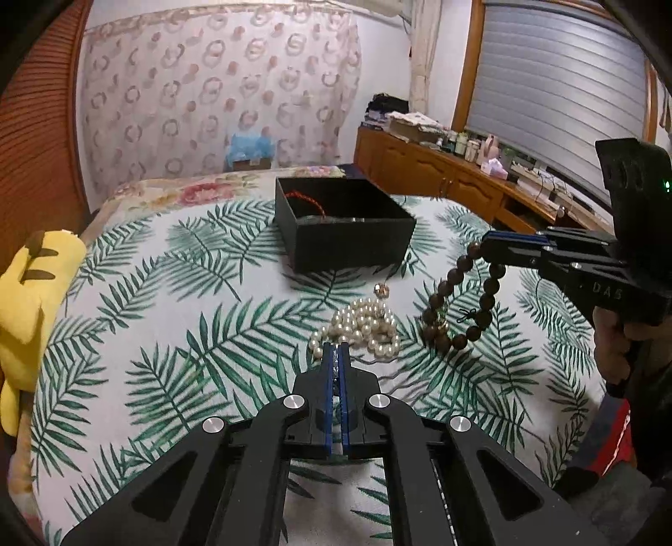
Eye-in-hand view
Can you tell if the spot at pixel (x=155, y=337) is more than 40 centimetres away from the camera? Answer yes or no.
No

Can you tell if the spot at pixel (x=184, y=186) is more than 300 centimetres away from the camera? Answer yes or no.
No

Can you tell if the spot at pixel (x=367, y=126) is more than 100 centimetres away from the camera? Answer yes or no.
Yes

Can you tell if the spot at pixel (x=302, y=424) is more than 5 centimetres away from the camera? Answer yes or no.
Yes

Can you tell if the spot at pixel (x=301, y=250) is more than 43 centimetres away from the camera? Answer yes or no.
No

Can you tell if the spot at pixel (x=337, y=182) is more than 42 centimetres away from the camera? Answer yes or no.
No

Let me know the depth of the spot at pixel (x=165, y=206).
Around 91.1 centimetres

Estimate, in the real 3D scene, the distance from the spot at pixel (x=301, y=250) to the spot at pixel (x=337, y=182).
Around 14.6 centimetres

